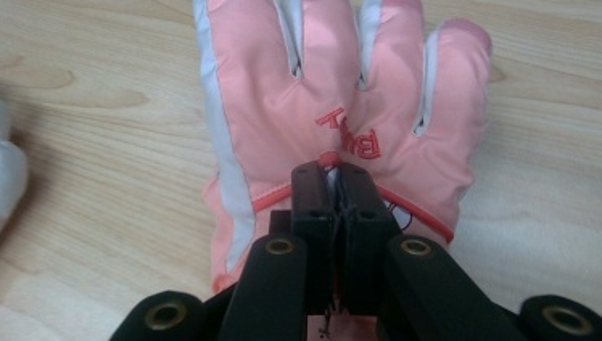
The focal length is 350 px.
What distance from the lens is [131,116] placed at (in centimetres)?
17.4

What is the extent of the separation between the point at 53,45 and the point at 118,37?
0.135 ft

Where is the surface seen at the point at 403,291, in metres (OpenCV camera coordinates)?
(0.019, 0.022, 0.064)

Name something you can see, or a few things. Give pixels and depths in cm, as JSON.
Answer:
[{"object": "pink padded fabric glove", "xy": [337, 87], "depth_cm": 11.6}, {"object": "wooden table", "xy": [97, 87], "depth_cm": 18.4}]

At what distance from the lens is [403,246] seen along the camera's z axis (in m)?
0.073

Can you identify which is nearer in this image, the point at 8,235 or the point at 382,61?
the point at 382,61

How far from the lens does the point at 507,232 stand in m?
0.134

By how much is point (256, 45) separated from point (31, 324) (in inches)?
5.73

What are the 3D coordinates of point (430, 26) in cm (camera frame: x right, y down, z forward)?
(6.4, -7.1, 17.4)

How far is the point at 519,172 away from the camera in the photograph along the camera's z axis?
14.2cm

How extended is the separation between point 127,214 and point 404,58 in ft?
0.433

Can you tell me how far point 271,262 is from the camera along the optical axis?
6.8cm

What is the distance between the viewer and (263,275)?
0.064m

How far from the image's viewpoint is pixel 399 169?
0.114 metres

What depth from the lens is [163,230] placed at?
5.87 inches

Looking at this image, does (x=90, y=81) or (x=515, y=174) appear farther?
(x=90, y=81)

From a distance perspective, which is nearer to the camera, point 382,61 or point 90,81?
point 382,61

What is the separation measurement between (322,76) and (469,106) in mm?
50
